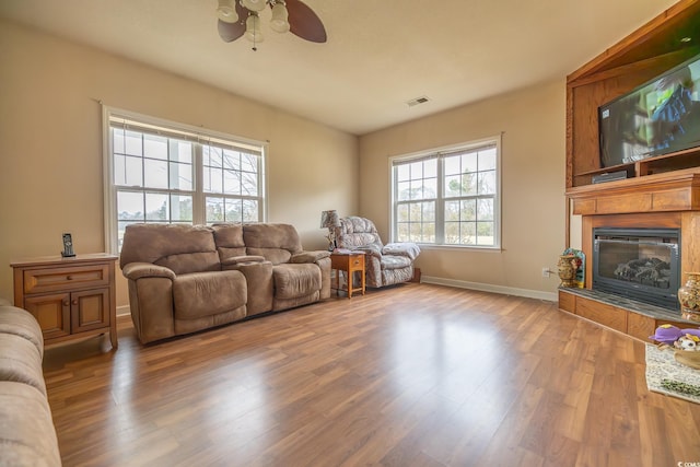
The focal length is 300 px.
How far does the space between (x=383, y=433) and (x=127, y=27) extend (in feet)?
11.7

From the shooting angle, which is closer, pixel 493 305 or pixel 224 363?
pixel 224 363

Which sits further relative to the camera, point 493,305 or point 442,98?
point 442,98

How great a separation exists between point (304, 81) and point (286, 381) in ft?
10.4

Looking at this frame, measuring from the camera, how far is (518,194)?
152 inches

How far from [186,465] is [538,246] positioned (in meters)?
4.02

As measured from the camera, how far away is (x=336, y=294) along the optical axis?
406 centimetres

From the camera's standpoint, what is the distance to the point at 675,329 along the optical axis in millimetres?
1952

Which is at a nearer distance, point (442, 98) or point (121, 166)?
point (121, 166)

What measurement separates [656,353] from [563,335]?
0.54m

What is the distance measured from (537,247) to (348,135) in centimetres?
355

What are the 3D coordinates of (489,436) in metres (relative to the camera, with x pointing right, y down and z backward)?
(0.61, 0.89, -1.30)

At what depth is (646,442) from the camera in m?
1.25

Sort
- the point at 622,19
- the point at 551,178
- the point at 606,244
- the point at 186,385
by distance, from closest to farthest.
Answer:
the point at 186,385
the point at 622,19
the point at 606,244
the point at 551,178

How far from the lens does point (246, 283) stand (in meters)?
2.91

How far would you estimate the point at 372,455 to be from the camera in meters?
1.20

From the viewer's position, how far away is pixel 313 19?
1.97 m

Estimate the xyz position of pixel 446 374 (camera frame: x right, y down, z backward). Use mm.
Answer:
(601, 876, -1846)

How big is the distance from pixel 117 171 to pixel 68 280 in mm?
1419

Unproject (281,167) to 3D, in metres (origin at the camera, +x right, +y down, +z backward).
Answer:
(-1.01, -0.97, -4.41)

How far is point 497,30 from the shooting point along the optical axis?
2.56 meters

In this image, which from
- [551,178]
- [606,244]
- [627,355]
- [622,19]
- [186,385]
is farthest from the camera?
[551,178]

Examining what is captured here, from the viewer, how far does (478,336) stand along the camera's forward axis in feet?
8.10
